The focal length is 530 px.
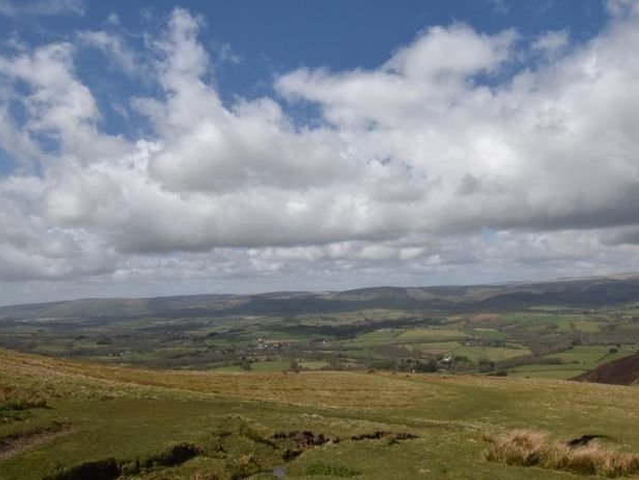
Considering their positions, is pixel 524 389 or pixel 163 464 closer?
pixel 163 464

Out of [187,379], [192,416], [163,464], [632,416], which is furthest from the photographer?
[187,379]

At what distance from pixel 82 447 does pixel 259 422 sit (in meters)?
9.73

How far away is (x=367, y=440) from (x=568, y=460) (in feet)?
31.1

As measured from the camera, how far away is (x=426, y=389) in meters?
59.2

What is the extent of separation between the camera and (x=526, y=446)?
2344 centimetres

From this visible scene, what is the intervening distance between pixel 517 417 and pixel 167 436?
98.3 ft

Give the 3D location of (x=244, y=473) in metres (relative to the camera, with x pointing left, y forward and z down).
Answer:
(2.89, 21.01, 9.10)

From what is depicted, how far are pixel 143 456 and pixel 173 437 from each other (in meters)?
2.76

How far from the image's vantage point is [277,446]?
83.3 feet

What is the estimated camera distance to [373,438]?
27796mm

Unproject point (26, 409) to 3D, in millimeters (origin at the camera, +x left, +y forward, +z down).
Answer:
(14563, 27720, 8480)

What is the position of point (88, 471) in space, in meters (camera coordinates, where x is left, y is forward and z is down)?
(8.36, 20.00, 8.40)

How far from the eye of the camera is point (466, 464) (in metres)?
21.6

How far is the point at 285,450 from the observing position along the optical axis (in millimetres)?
24704

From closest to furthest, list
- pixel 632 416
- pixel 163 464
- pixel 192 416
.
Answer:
pixel 163 464 → pixel 192 416 → pixel 632 416

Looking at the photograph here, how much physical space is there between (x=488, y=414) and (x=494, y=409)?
341 centimetres

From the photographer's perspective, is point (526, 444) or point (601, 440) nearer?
point (526, 444)

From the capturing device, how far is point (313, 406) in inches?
1701

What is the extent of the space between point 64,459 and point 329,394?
34780 millimetres

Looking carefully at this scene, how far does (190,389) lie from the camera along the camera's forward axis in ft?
165

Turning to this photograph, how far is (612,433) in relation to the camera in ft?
113

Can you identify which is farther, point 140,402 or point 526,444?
point 140,402
